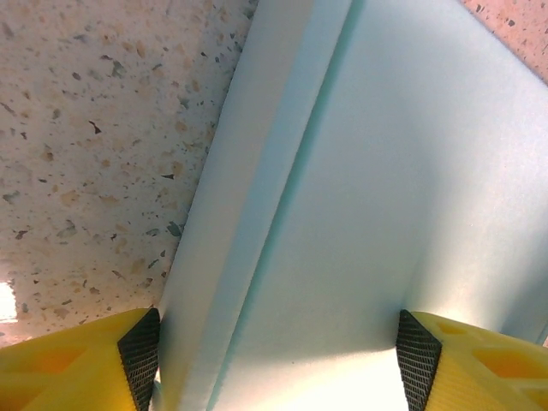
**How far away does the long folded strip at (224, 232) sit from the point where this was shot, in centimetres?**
About 6.9 centimetres.

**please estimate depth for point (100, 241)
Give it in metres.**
About 0.091 metres.

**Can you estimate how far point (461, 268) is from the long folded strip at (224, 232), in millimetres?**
About 78 millimetres.

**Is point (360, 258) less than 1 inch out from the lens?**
No.

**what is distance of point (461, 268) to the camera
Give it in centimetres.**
About 10.3 centimetres.

